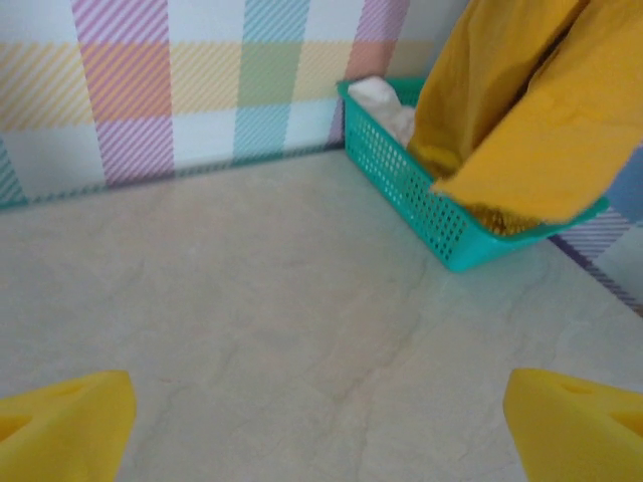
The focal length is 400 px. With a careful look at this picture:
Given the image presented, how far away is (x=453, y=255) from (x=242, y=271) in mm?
260

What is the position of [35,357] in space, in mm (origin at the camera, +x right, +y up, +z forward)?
(-238, -98, 331)

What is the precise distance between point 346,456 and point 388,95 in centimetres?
50.0

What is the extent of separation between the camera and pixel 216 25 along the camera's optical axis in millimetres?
440

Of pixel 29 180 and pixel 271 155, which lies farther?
pixel 271 155

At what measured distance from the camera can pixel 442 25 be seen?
641 millimetres

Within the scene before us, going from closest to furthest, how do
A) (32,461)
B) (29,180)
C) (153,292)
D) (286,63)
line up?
(32,461), (153,292), (29,180), (286,63)

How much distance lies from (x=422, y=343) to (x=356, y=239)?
0.160 m

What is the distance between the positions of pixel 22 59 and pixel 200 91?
0.586 ft

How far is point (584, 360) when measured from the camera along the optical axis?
471 mm

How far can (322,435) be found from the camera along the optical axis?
0.342 meters

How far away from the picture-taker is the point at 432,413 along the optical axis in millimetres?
380

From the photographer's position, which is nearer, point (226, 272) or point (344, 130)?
point (226, 272)

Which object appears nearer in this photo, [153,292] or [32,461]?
[32,461]

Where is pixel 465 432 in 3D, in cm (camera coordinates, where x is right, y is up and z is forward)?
(14.3, -18.2, 37.4)

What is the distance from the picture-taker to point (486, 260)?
533 millimetres

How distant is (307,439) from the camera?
0.337 metres

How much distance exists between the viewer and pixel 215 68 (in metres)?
0.476

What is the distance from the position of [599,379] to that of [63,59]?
2.216 ft

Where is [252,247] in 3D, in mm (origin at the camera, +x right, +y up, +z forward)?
(-75, -6, 472)

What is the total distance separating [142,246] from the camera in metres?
0.436

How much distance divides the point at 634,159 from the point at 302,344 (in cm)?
53.5

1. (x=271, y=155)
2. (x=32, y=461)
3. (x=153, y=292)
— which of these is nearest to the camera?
(x=32, y=461)
